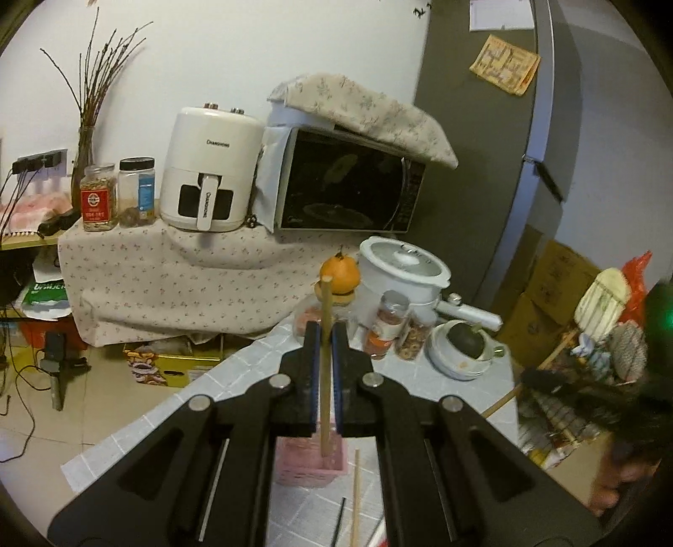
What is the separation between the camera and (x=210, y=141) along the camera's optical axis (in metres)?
0.476

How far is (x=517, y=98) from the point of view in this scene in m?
0.539

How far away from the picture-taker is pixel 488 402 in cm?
43.9

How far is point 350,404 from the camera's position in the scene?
7.1 cm

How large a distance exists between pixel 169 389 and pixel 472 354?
2.535 ft

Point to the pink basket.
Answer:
(313, 465)

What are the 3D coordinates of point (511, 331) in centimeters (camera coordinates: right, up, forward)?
(93.2, -33.2, 102.0)

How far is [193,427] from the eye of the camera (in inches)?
2.20

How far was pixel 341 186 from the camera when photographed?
0.626m

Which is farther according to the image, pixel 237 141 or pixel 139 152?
pixel 139 152

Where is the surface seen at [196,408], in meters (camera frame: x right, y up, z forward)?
(-0.040, -0.044, 0.064)

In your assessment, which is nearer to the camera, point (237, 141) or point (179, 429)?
point (179, 429)

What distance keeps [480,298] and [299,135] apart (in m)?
0.761

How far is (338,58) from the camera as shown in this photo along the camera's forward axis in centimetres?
71.9

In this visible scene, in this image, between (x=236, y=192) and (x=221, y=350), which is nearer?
(x=236, y=192)

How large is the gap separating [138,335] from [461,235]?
1060 millimetres

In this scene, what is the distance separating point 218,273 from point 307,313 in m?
0.269

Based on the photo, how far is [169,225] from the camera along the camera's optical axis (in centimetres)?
53.0
